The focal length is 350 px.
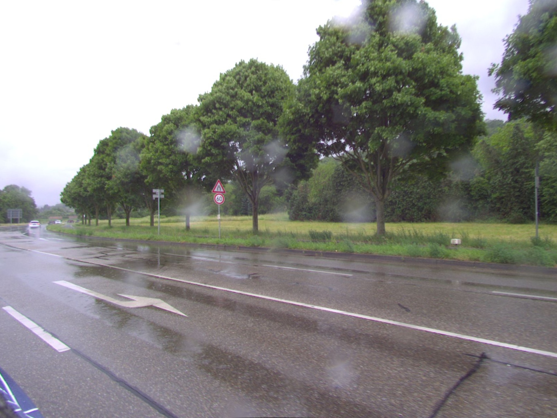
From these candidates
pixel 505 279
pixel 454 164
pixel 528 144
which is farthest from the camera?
pixel 528 144

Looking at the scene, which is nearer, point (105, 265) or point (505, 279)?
point (505, 279)

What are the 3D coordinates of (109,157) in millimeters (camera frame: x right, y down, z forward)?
(-21199, -6294, 43604)

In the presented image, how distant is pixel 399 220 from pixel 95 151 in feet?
135

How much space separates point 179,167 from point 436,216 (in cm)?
3253

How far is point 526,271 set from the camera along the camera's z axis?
353 inches

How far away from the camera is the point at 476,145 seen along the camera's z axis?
51.5 feet

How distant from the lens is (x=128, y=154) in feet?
125

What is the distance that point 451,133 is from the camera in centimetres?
1431

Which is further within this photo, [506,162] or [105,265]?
[506,162]

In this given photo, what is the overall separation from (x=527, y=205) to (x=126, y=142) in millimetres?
47294

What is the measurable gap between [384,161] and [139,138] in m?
38.0

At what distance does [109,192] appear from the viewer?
43.2 metres

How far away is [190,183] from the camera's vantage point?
29472 millimetres

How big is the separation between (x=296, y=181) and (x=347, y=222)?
29168mm

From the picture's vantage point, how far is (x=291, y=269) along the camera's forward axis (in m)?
14.4

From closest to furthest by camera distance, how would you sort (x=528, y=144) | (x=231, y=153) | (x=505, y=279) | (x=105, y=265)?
1. (x=505, y=279)
2. (x=105, y=265)
3. (x=231, y=153)
4. (x=528, y=144)

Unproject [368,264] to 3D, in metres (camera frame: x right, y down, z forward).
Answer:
(3.14, 1.87, 12.07)

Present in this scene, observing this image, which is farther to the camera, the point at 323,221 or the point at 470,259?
the point at 323,221

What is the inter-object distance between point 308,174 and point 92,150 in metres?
34.4

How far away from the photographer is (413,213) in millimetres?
45956

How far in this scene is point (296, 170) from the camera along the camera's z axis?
75.3 ft

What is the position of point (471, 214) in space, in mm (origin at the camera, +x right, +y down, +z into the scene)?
(23039, 674, 41627)
